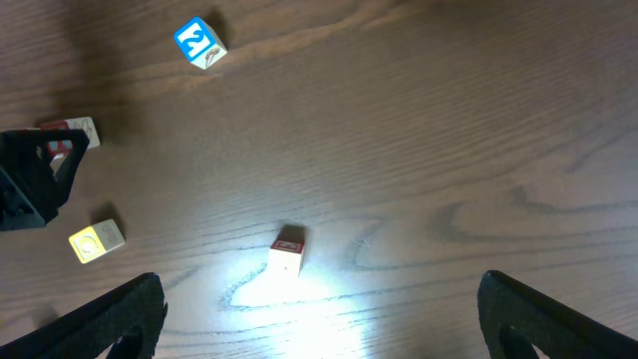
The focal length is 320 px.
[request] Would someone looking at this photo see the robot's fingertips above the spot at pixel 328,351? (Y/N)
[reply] Y
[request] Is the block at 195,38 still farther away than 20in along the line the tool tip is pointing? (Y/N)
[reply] N
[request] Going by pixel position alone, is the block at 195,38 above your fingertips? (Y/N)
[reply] Y
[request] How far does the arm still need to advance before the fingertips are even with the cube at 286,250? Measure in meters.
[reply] 0.173m
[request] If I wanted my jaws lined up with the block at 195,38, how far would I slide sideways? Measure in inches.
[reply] 4.2in to the left
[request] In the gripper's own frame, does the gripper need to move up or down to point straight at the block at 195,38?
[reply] up
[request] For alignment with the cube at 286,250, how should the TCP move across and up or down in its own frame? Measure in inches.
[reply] 1.1in to the left; 4.5in down
